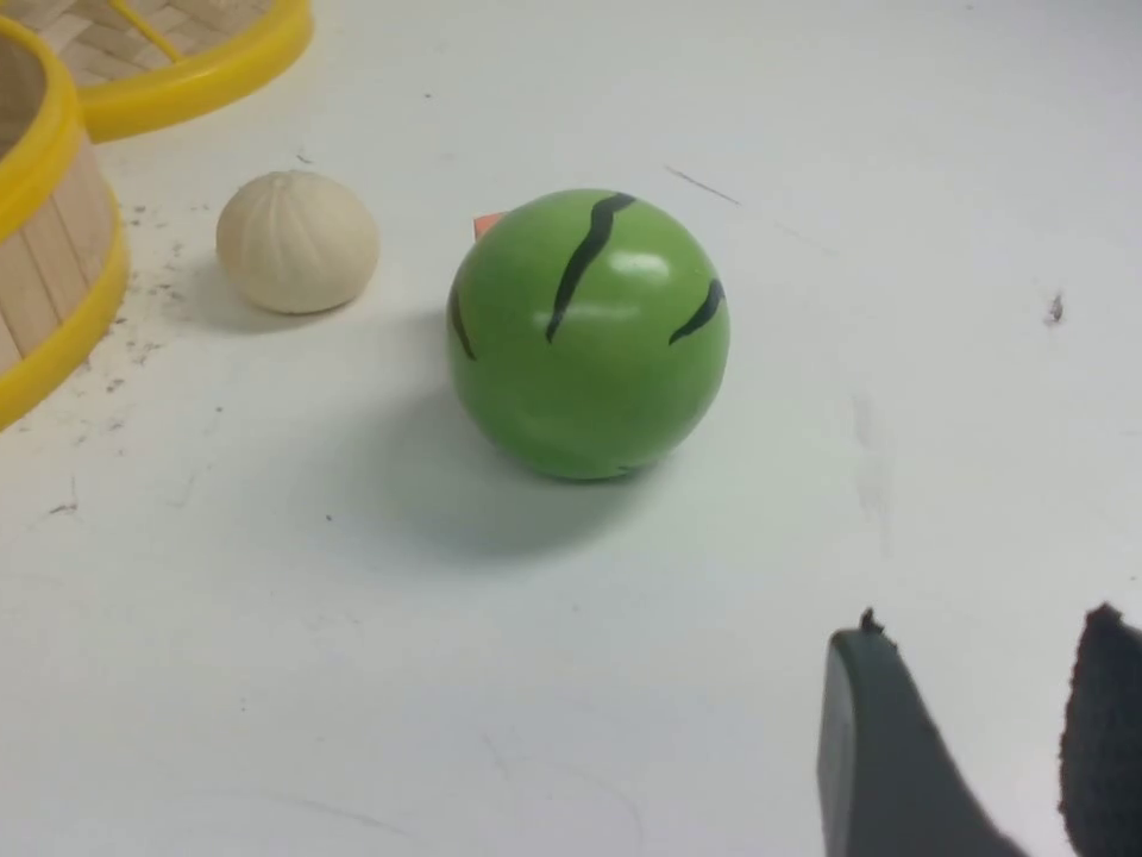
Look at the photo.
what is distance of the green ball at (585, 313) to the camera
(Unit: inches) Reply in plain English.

Looking through the camera, the green ball at (585, 313) is about 10.1 inches away.

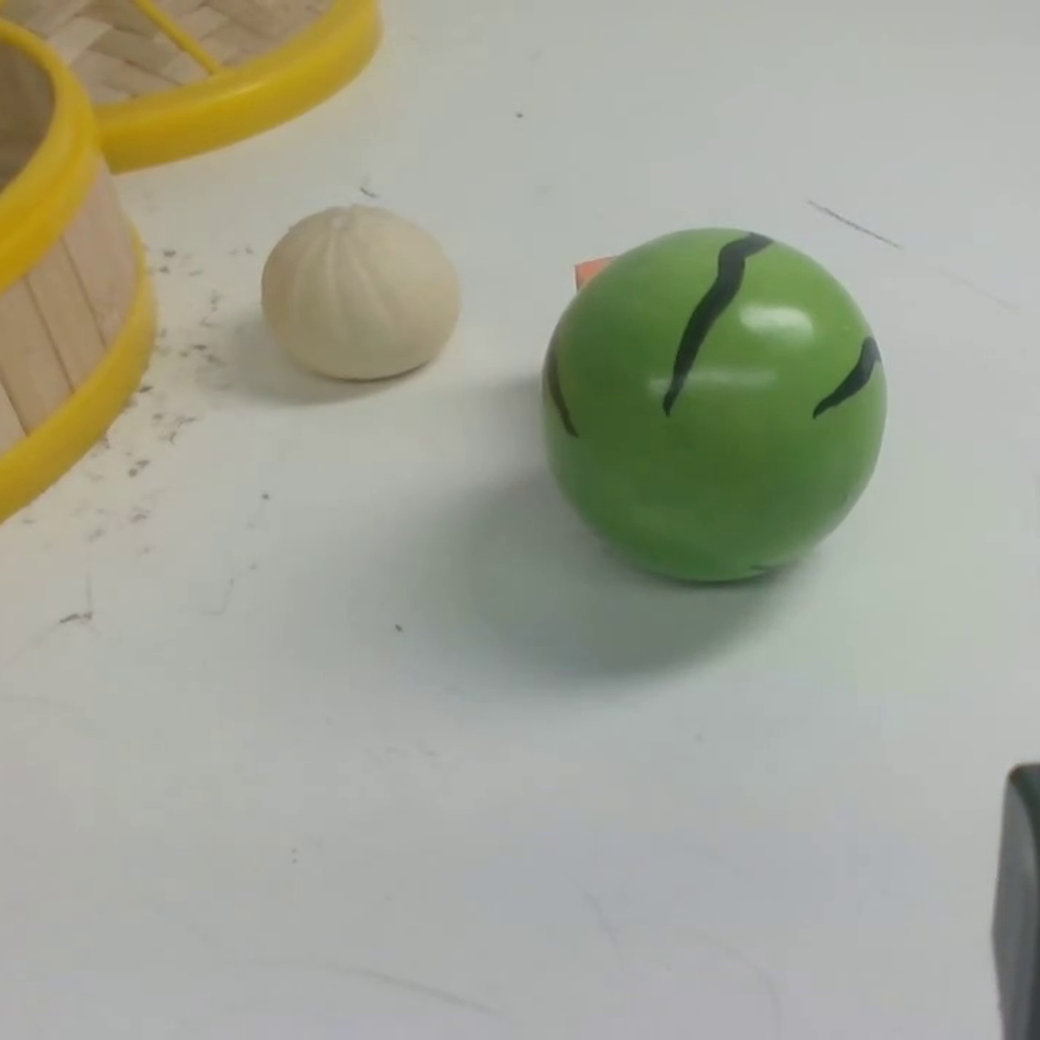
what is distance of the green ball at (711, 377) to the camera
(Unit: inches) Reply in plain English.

Looking through the camera, the green ball at (711, 377) is about 10.0 inches away.

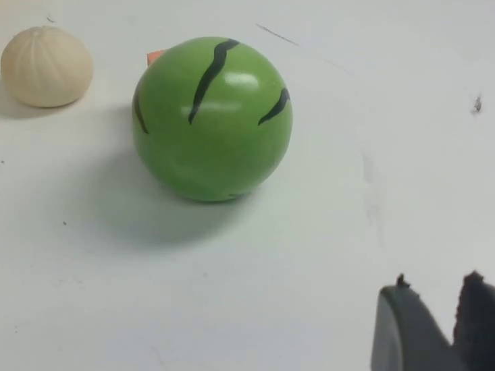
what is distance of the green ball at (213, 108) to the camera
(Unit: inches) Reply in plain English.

Looking through the camera, the green ball at (213, 108) is about 10.1 inches away.

